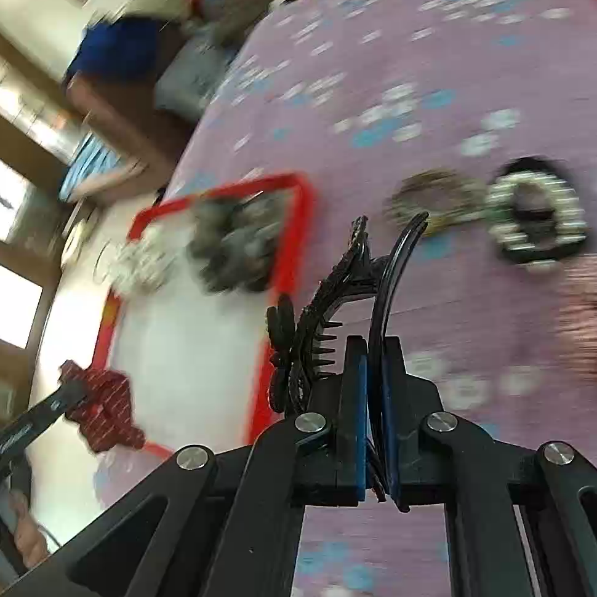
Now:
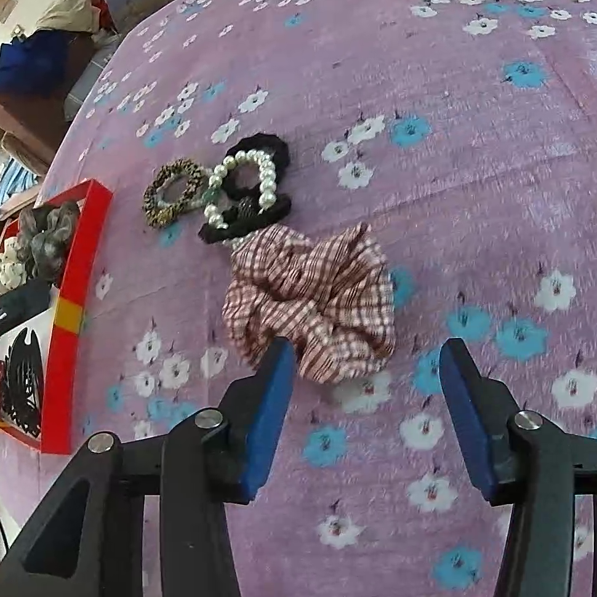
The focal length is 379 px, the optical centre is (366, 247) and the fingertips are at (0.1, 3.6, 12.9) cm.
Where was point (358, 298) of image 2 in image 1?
out of view
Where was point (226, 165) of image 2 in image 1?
[511, 184]
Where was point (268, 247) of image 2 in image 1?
out of view
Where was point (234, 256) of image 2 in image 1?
[568, 280]
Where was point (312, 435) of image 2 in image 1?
out of view
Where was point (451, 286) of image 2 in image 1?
out of view
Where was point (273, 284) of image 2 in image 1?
out of view
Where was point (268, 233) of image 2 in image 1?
out of view
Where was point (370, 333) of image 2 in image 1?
out of view
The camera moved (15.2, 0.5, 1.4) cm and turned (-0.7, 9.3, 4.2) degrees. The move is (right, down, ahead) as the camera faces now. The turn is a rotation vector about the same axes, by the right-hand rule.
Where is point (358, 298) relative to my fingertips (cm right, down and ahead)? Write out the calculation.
In image 1: out of view, so can't triangulate
Estimated depth ≈ 16.7 cm
Right of the camera = (x - centre x) * depth / focal length = (358 - 366) * 16.7 / 379 = -0.4 cm
Down from the camera = (y - centre y) * depth / focal length = (298 - 247) * 16.7 / 379 = 2.2 cm
From the fingertips = (right, down, depth) - fingertips = (-0.4, 2.2, 16.7) - (0.1, 3.6, 12.9) = (-0.5, -1.4, 3.8) cm
Between the fingers? no
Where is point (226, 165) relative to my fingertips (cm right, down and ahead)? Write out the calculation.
In image 1: (511, 184)
Lens distortion: too large to triangulate
Estimated depth ≈ 25.0 cm
Right of the camera ≈ -9.9 cm
Down from the camera ≈ -5.8 cm
From the fingertips = (right, down, depth) - fingertips = (-9.9, -5.8, 25.0) - (0.1, 3.6, 12.9) = (-10.0, -9.4, 12.1) cm
Between the fingers? no
